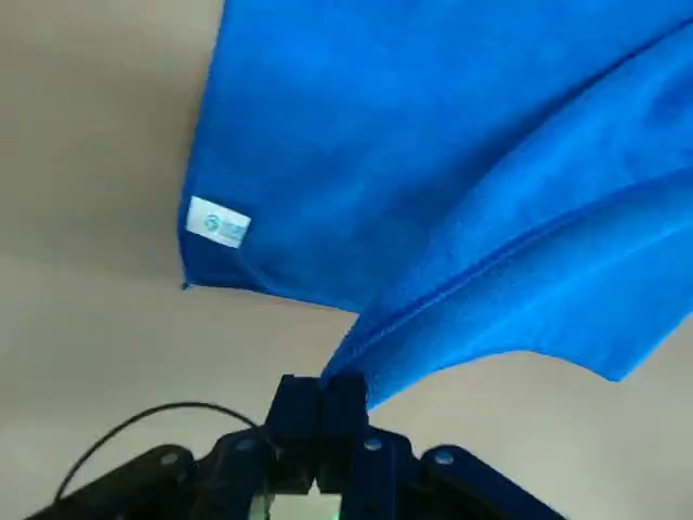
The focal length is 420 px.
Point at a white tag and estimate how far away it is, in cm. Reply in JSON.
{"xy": [219, 228], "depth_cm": 24.9}
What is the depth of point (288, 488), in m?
0.113
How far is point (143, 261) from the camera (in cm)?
26.3
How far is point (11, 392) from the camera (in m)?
0.304
